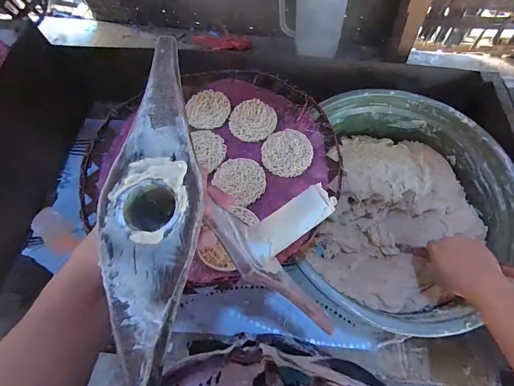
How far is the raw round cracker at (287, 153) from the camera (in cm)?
49.5
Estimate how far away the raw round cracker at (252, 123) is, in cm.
52.9
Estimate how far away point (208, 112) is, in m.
0.538
